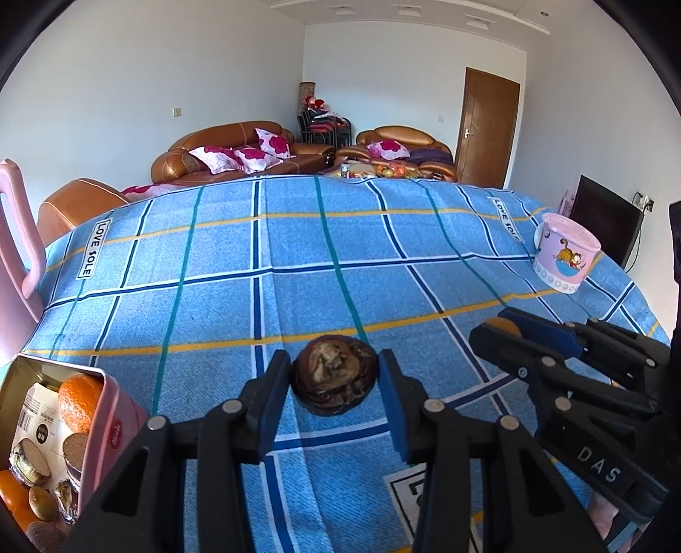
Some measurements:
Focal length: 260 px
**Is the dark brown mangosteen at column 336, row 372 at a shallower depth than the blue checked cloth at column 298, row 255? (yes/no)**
yes

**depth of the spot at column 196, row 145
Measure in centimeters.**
~188.0 cm

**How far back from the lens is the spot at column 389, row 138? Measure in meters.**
~3.113 m

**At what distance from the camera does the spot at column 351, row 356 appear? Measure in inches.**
~4.3 in

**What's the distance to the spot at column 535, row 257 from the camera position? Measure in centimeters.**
~29.5 cm

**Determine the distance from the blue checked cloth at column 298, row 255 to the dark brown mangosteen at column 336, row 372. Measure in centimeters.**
~16.8 cm

